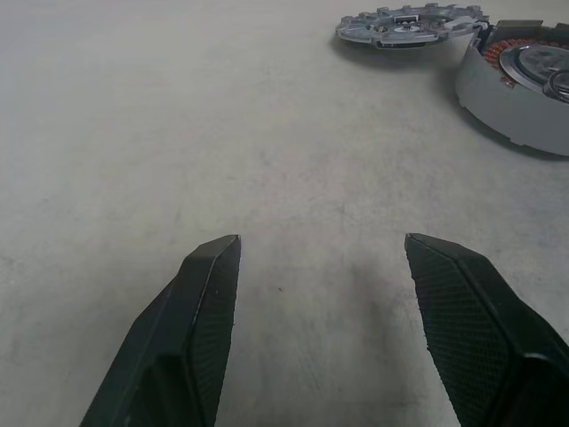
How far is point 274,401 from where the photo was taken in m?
0.09

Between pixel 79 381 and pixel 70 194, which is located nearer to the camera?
pixel 79 381

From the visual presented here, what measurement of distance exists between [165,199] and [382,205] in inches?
3.30

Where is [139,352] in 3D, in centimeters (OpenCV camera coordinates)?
(-2.5, 2.4, 6.1)

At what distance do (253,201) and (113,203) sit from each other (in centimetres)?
5.4

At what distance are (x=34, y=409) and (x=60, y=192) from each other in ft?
0.26

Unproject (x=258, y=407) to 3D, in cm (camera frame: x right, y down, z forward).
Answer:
(-0.7, 5.1, 9.3)

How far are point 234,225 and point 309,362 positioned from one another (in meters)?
0.05

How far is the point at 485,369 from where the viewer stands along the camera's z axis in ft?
0.21

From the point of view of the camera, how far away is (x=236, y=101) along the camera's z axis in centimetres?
17.6

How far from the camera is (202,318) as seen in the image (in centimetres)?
6.8

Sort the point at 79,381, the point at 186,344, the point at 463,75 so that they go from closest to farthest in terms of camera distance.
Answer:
the point at 186,344 < the point at 79,381 < the point at 463,75

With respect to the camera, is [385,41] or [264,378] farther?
[385,41]

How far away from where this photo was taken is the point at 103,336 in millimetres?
103

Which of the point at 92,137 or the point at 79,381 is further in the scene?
the point at 92,137

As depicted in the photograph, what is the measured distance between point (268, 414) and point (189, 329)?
45 millimetres

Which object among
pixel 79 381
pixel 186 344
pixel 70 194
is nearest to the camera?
pixel 186 344

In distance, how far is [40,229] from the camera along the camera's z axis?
128 mm

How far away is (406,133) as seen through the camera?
16.4 centimetres

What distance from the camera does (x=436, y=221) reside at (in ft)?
0.43

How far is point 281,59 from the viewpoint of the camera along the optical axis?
20.4cm

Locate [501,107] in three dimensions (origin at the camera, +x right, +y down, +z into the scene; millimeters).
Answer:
(96, -48, 154)

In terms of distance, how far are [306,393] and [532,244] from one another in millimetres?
96
